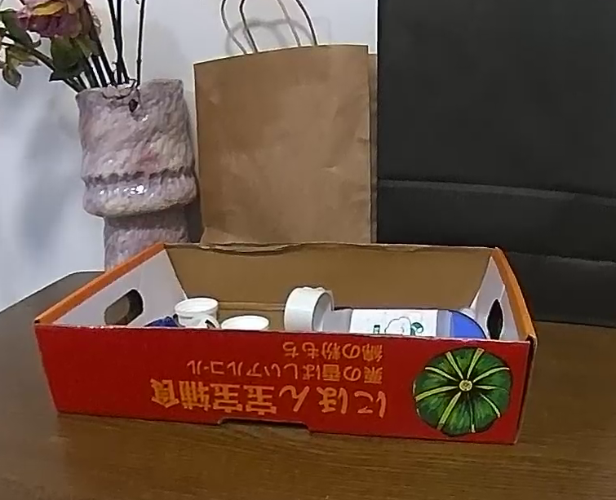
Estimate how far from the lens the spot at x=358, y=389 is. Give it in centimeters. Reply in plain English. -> Its depth is about 36.1 cm.
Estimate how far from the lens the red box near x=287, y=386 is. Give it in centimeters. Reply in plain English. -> Its depth is about 36.9 cm.
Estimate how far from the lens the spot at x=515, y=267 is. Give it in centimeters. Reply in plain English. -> Its depth is about 56.8 cm.
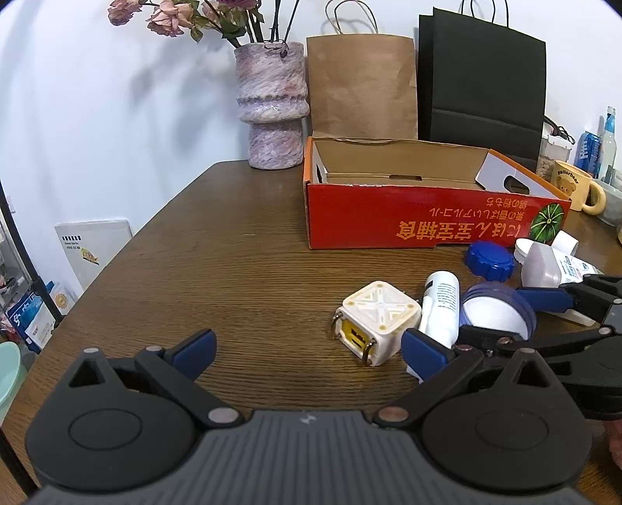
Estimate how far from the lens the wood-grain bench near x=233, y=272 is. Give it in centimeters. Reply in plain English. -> Its depth is about 27.0 cm.
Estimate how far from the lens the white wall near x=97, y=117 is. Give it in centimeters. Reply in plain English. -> Its depth is about 57.4 cm.
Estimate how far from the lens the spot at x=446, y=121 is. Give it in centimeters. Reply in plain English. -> Its depth is about 43.8 cm.
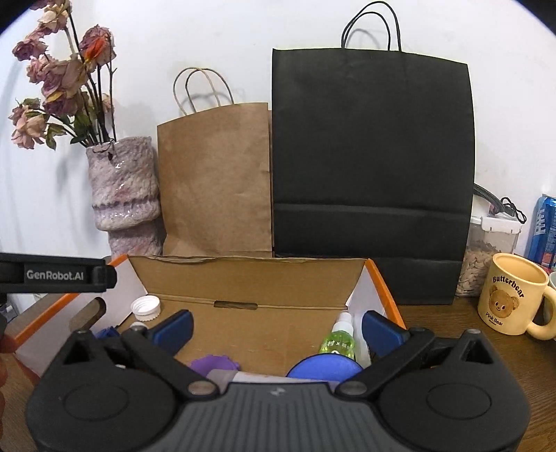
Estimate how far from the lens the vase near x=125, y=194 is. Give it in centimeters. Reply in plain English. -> Its depth is about 35.7 cm.
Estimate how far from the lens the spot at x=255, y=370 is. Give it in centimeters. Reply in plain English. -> Its depth is about 23.2 cm.
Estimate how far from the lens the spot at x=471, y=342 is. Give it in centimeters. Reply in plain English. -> Its depth is about 7.0 cm.
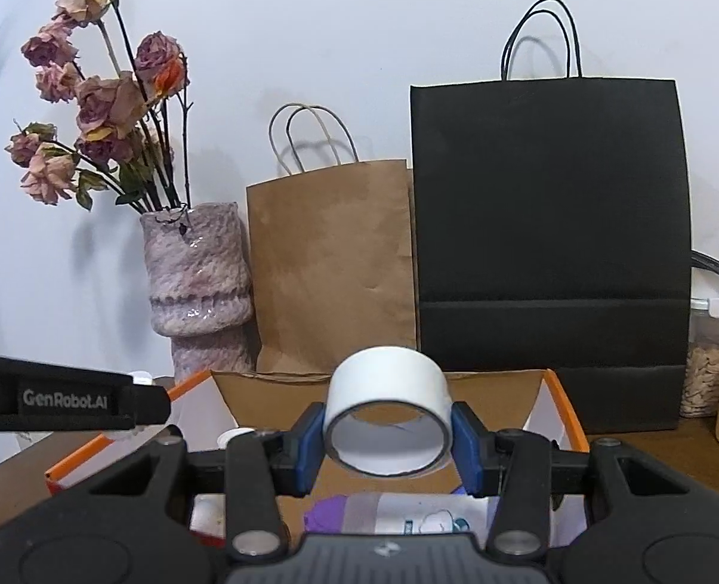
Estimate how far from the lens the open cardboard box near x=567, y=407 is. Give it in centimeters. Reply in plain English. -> Its depth is about 27.5 cm.
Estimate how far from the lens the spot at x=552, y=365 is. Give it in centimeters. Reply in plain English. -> Its depth is about 37.4 cm.
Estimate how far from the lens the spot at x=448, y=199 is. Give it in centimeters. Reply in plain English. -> Its depth is about 38.6 cm.
